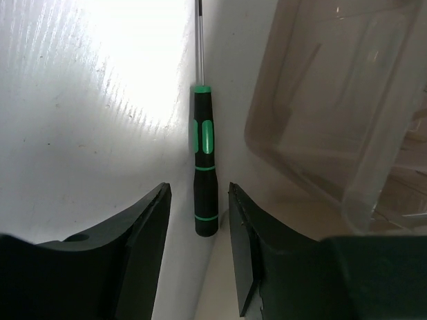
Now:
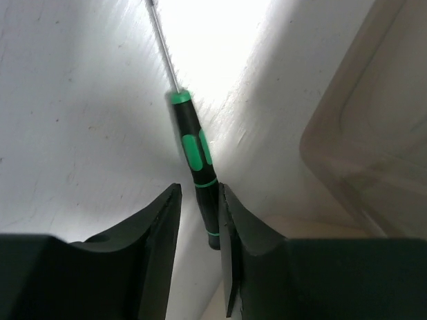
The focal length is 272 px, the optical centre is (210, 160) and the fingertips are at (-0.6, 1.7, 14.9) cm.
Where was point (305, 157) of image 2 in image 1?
[251, 146]
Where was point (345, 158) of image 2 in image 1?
[286, 142]
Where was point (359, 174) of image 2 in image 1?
[303, 154]
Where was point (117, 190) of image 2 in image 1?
[110, 200]
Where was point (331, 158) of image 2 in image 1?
[274, 144]
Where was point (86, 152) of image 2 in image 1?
[78, 169]
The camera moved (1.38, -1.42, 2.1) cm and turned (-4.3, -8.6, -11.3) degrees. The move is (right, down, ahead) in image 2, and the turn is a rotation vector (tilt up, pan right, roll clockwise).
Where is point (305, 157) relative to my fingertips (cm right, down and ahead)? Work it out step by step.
Same point in image 1: (251, 146)
Lens distortion: small
Without the rotation = (251, 146) rotated by (4.3, 8.6, 11.3) degrees = (298, 137)
Disparity in y = 137 - 157 = -20 px
Pixels from centre = 137 - 160 = -23 px
Depth = (focal length * move down - pixels from centre * move ahead) / disparity = (272 * (-1.42) - (-23) * 2.1) / (-20) = (-386.24 - (-48.3)) / (-20) = -337.94 / (-20) = 16.9 cm
Right of the camera = (x - centre x) * depth / focal length = (305 - 210) * 16.9 / 272 = 5.9 cm
Down from the camera = (y - centre y) * depth / focal length = (157 - 160) * 16.9 / 272 = -0.2 cm
Offset = (right, down, depth) - fingertips = (5.9, -0.2, 16.9) - (-0.6, 1.7, 14.9) = (6.5, -1.9, 2.0) cm
If I closed now, would that point be between the fingertips? no
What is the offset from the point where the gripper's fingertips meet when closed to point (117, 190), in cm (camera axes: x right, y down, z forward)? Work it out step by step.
Same point in image 1: (110, 200)
Lens distortion: small
Without the rotation = (110, 200) rotated by (4.3, 8.6, 11.3) degrees = (151, 163)
Disparity in x = 151 - 117 = 34 px
Pixels from centre = 151 - 210 = -59 px
Depth = (focal length * move right - pixels from centre * move ahead) / disparity = (272 * 1.38 - (-59) * 2.1) / 34 = (375.36 - (-123.9)) / 34 = 499.26 / 34 = 14.7 cm
Right of the camera = (x - centre x) * depth / focal length = (117 - 210) * 14.7 / 272 = -5.0 cm
Down from the camera = (y - centre y) * depth / focal length = (190 - 160) * 14.7 / 272 = 1.6 cm
Offset = (right, down, depth) - fingertips = (-5.0, 1.6, 14.7) - (-0.6, 1.7, 14.9) = (-4.4, -0.1, -0.2) cm
If I closed now, would that point be between the fingertips? maybe
